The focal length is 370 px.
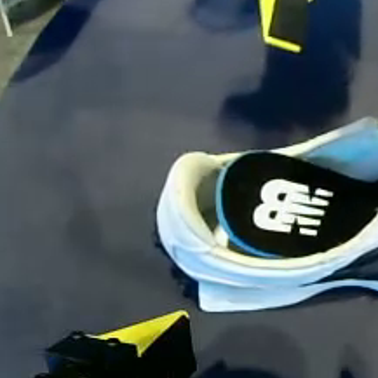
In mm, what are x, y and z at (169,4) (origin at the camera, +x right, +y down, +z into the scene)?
(-40, -229, 429)

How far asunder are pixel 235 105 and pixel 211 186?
0.168 m

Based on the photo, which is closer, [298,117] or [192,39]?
[298,117]

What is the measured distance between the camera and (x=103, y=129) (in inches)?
13.87

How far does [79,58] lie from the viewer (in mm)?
409

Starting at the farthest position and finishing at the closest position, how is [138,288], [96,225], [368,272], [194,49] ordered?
1. [194,49]
2. [96,225]
3. [138,288]
4. [368,272]

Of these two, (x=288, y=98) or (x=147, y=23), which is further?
(x=147, y=23)

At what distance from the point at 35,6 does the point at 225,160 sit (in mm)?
2205

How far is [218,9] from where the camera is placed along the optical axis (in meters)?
0.409

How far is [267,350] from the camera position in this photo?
0.787 feet

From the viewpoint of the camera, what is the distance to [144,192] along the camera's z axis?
1.028ft

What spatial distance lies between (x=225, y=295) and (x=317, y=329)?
0.071m

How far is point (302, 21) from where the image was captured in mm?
177

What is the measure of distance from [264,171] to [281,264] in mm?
50

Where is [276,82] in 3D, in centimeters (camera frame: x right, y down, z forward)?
(8.2, -10.5, 34.3)

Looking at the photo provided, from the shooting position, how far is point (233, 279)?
0.650 feet

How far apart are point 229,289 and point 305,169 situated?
9.7 cm

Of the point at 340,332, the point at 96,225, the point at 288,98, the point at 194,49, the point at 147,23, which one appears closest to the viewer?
the point at 340,332

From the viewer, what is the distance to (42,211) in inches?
12.80

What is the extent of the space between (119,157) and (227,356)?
192 mm

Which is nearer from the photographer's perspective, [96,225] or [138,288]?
[138,288]

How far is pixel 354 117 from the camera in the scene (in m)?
0.311

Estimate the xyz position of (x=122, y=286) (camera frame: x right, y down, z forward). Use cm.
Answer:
(-5.6, 7.4, 28.2)
